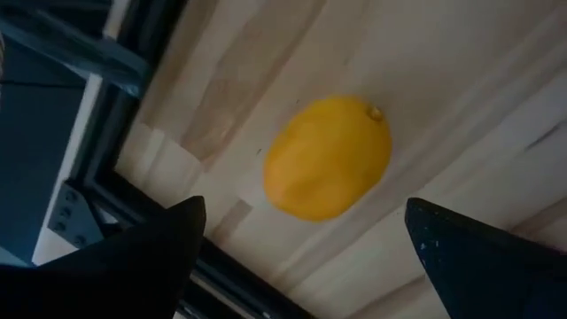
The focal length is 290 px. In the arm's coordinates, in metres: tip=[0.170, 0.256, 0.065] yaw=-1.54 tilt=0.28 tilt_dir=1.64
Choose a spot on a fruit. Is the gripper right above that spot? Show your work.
Fruit: at (328, 159)
Going straight down, the gripper lands at: (322, 186)
Gap right in the image: about 0.002 m
Gap up in the image: about 0.014 m
Image right, in the arm's axes = (cos(yaw), sin(yaw)) = (cos(-1.54), sin(-1.54)) = (0.031, -1.000)
Image up, in the arm's axes = (-sin(yaw), cos(yaw)) = (1.000, 0.031)
Move = gap right * image right + gap up * image up = 0.002 * (0.031, -1.000) + 0.014 * (1.000, 0.031) = (0.014, -0.002) m
Goal = tip + move = (0.170, 0.256) + (0.014, -0.002) = (0.184, 0.254) m
Length of the move = sqrt(0.014^2 + (-0.002)^2) = 0.014 m
Lined up (within 0.02 m)? 0.014 < 0.02, so yes
